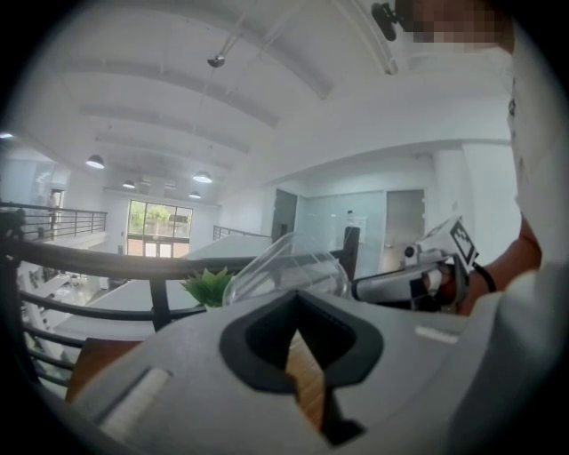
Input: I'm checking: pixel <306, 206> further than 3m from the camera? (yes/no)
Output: yes
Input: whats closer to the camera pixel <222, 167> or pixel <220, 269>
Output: The closer one is pixel <220, 269>.
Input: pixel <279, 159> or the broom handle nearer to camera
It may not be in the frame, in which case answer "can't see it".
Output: can't see it
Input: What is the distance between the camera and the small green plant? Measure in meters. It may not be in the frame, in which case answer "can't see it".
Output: Looks like 0.33m.
